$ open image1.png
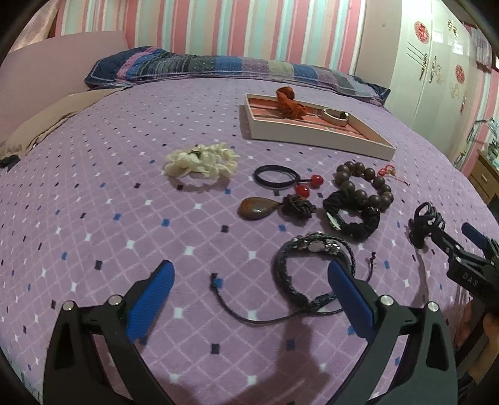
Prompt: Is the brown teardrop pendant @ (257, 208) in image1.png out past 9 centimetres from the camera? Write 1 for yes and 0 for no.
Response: 1

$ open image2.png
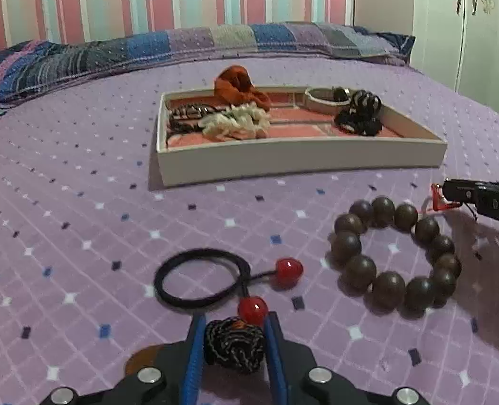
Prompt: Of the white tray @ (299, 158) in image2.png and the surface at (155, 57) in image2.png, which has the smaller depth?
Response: The white tray @ (299, 158) in image2.png

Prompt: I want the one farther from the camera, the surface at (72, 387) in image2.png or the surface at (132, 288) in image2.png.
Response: The surface at (132, 288) in image2.png

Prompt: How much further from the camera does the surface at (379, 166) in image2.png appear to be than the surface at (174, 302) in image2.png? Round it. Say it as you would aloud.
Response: Fourteen centimetres

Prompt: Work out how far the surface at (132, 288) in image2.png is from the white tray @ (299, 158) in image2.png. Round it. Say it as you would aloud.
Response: Eighteen centimetres

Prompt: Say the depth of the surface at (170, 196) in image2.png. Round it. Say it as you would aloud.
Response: Twenty-four centimetres

